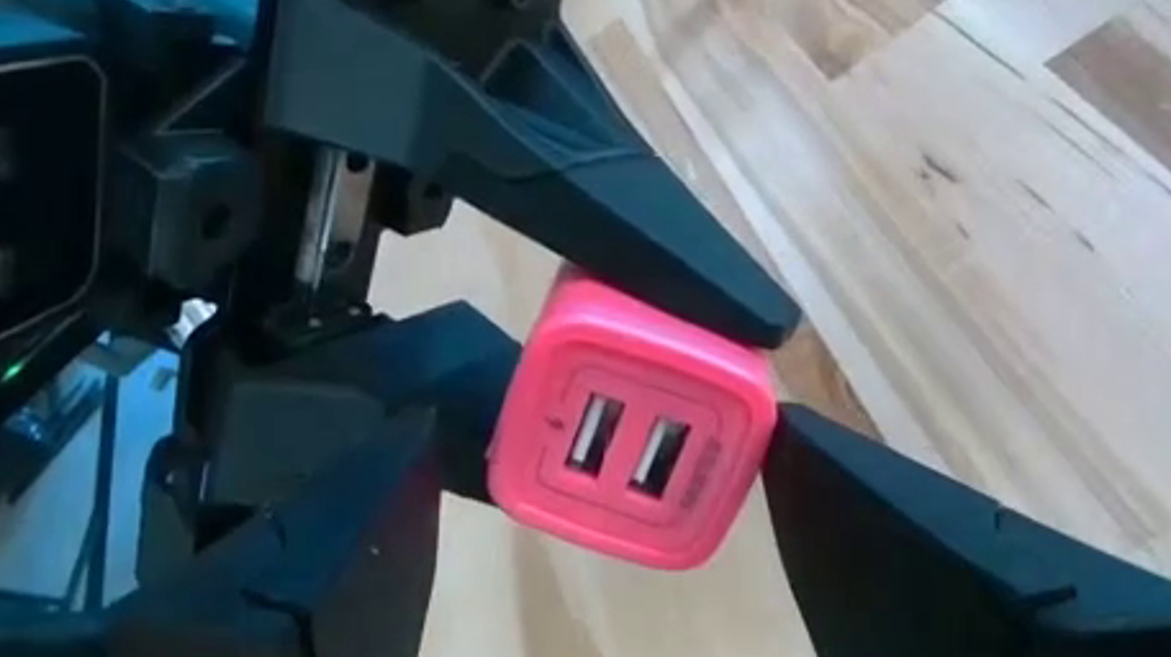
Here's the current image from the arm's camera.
viewer distance to the red-pink charger - 0.10 m
the red-pink charger width, estimated - 0.03 m
